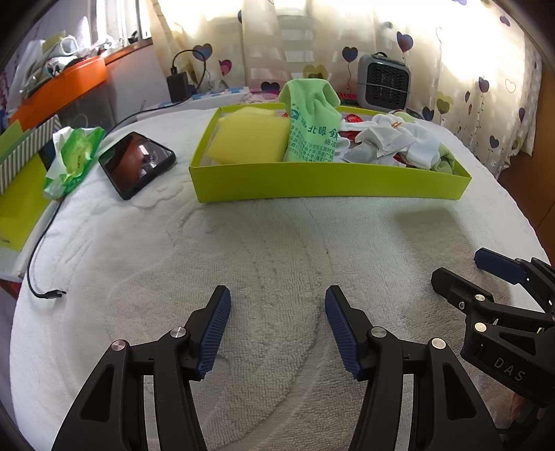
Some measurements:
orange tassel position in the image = Not in the image
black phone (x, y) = [137, 163]
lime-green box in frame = True
